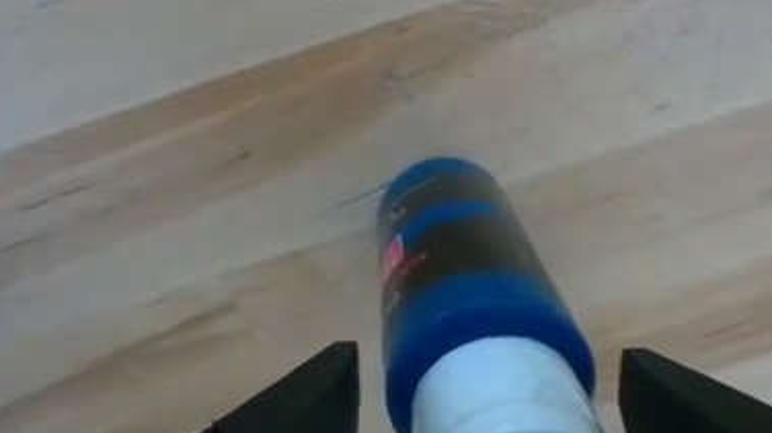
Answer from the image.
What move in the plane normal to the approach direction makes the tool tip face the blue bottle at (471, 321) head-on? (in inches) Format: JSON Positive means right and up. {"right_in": -0.2, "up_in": 0.5}
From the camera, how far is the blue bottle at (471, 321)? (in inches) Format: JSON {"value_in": 3.9}
